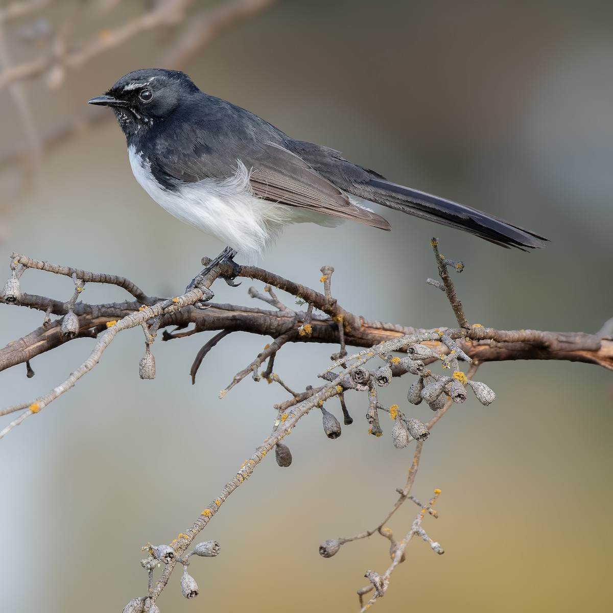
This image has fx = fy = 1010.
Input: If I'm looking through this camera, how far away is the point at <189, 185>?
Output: 401 millimeters.
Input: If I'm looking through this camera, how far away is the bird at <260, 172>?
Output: 399 millimeters.
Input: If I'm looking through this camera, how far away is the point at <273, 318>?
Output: 343 millimeters.
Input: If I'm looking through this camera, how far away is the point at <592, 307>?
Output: 565 millimeters.
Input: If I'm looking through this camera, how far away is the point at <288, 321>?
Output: 345 millimeters.
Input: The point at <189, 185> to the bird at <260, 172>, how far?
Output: 29 millimeters.
